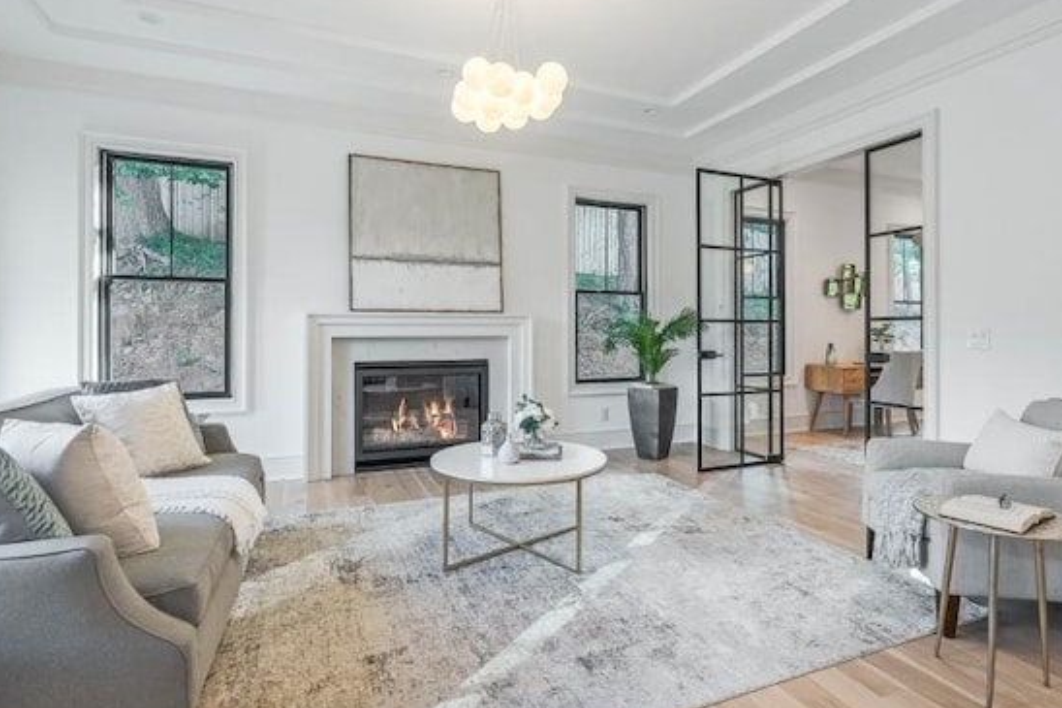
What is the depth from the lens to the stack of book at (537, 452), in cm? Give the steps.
Opposite edges: (518, 451), (562, 450)
Real size across the view ≈ 22.0 cm
Apparent size = √((562 - 518)² + (451 - 450)²) = 44 px
Focal length ≈ 600 px
Distance = focal length · real size / apparent size = 600 · 22.0 / 44 = 300.0 cm
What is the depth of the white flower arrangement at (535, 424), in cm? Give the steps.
Opposite edges: (527, 393), (527, 447)
Real size across the view ≈ 28.1 cm
Apparent size = 447 - 393 = 54 px
Distance = focal length · real size / apparent size = 600 · 28.1 / 54 = 312.2 cm
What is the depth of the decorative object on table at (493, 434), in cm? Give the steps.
Opposite edges: (495, 411), (493, 456)
Real size across the view ≈ 23.1 cm
Apparent size = √((495 - 493)² + (456 - 411)²) = 45 px
Distance = focal length · real size / apparent size = 600 · 23.1 / 45 = 308.0 cm
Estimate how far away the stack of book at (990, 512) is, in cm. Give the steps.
Opposite edges: (941, 503), (1042, 522)
Real size across the view ≈ 33.4 cm
Apparent size = √((1042 - 941)² + (522 - 503)²) = 103 px
Distance = focal length · real size / apparent size = 600 · 33.4 / 103 = 194.6 cm
